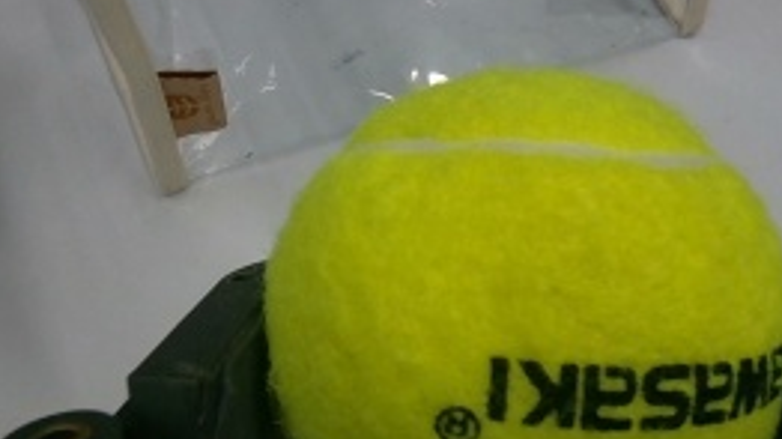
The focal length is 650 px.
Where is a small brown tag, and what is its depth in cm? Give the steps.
Position in the image: (189, 88)
Opposite edges: (167, 105), (223, 95)
Apparent size = sqrt((223 - 167)^2 + (105 - 95)^2) = 57 px
Physical size ≈ 1.7 cm
Distance from the camera = focal length * physical size / apparent size = 650 * 1.7 / 57 = 19.4 cm
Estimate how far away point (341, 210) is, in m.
0.068
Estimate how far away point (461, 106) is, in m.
0.072
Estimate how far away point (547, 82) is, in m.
0.073
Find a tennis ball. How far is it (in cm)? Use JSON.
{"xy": [532, 285], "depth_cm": 6.0}
